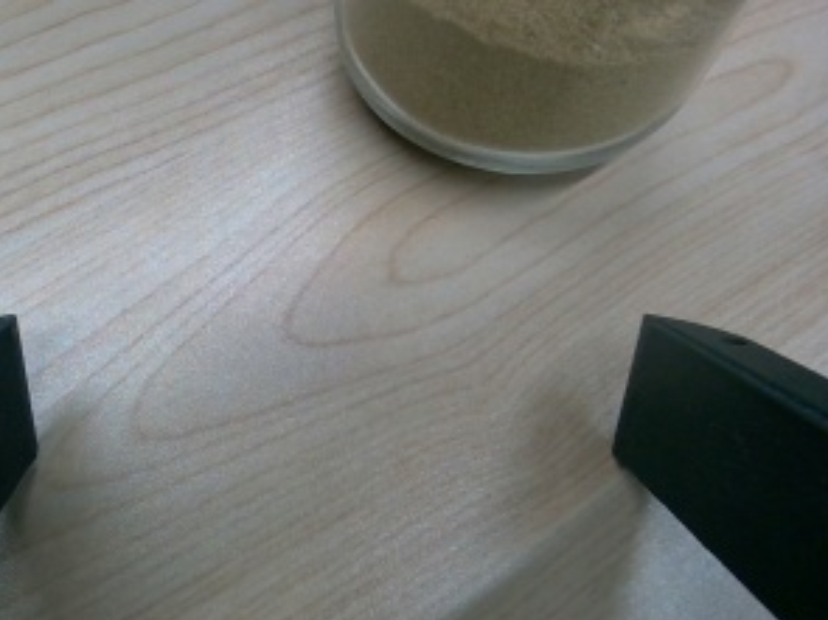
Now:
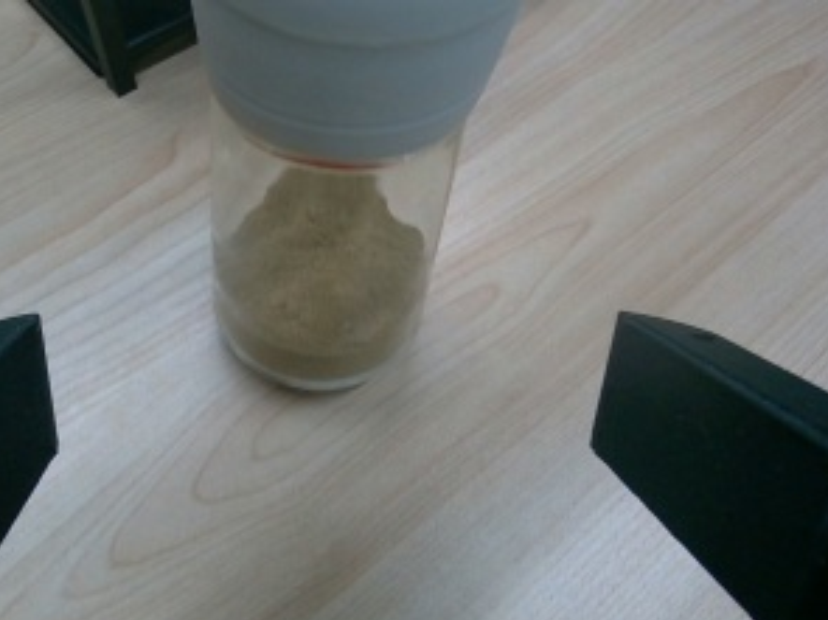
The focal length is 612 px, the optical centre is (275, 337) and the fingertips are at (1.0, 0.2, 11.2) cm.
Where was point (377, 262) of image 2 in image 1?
out of view
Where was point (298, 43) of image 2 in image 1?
out of view
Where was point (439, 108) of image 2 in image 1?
out of view
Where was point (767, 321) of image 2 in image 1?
out of view
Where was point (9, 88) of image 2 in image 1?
out of view
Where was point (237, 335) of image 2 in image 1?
[388, 63]
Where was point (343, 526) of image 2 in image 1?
[551, 403]
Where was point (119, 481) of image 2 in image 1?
[156, 299]
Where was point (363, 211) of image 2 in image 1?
out of view
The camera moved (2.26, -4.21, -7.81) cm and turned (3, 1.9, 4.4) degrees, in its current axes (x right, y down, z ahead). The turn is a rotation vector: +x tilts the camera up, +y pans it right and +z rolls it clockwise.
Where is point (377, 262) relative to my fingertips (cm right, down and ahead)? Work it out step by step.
In image 1: out of view, so can't triangulate
Depth ≈ 15.2 cm
Right of the camera = (x − centre x) × depth ÷ focal length = (377 − 275) × 15.2 ÷ 612 = 2.5 cm
Down from the camera = (y − centre y) × depth ÷ focal length = (262 − 337) × 15.2 ÷ 612 = -1.9 cm
Offset = (right, down, depth) − fingertips = (2.5, -1.9, 15.2) − (1.0, 0.2, 11.2) = (1.5, -2.1, 4.0) cm
Between the fingers? no
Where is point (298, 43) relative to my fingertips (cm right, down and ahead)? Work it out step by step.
In image 1: out of view, so can't triangulate
Depth ≈ 10.3 cm
Right of the camera = (x − centre x) × depth ÷ focal length = (298 − 275) × 10.3 ÷ 612 = 0.4 cm
Down from the camera = (y − centre y) × depth ÷ focal length = (43 − 337) × 10.3 ÷ 612 = -4.9 cm
Offset = (right, down, depth) − fingertips = (0.4, -4.9, 10.3) − (1.0, 0.2, 11.2) = (-0.6, -5.1, -0.9) cm
Between the fingers? no
